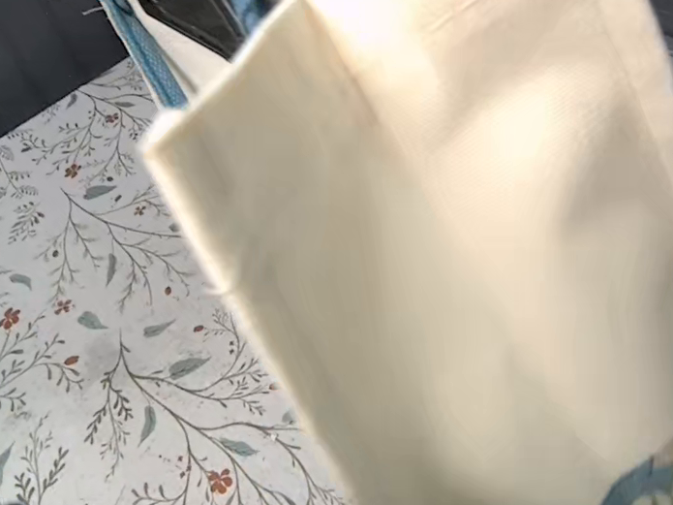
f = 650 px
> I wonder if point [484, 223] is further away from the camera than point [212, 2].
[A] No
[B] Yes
A
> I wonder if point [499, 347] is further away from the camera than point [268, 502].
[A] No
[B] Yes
A
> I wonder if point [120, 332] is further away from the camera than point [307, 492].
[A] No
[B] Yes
B
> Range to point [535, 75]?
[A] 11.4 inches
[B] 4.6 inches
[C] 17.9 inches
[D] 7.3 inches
B
